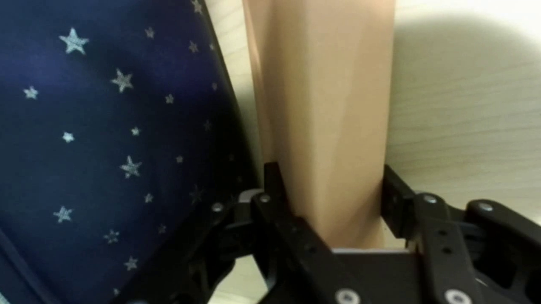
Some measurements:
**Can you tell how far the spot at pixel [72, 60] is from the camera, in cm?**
Approx. 10.9 cm

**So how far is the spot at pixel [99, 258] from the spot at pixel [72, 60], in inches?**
Approx. 2.8 in

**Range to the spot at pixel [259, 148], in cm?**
Approx. 18.5 cm

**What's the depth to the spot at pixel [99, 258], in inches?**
Approx. 4.4 in

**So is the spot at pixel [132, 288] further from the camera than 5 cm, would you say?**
Yep

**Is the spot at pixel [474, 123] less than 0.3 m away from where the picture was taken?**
Yep

